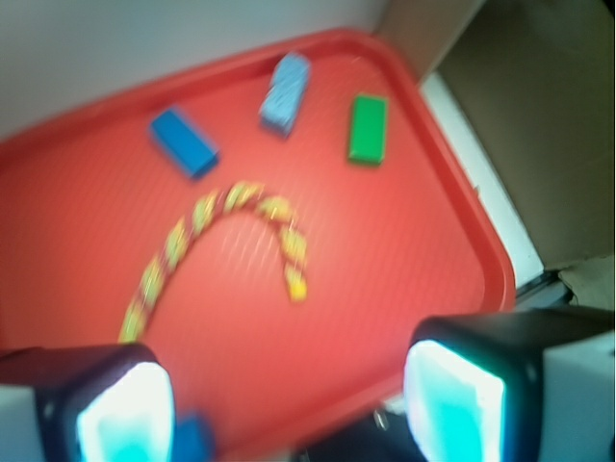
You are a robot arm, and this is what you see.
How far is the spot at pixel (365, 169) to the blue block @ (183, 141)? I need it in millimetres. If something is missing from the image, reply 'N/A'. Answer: 156 millimetres
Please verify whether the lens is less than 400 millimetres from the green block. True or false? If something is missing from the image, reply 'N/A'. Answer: true
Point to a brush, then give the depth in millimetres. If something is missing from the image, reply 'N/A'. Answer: N/A
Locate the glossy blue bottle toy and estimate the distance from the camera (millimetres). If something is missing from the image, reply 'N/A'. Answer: N/A
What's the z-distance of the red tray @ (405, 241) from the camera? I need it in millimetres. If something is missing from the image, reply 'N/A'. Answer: 267 millimetres
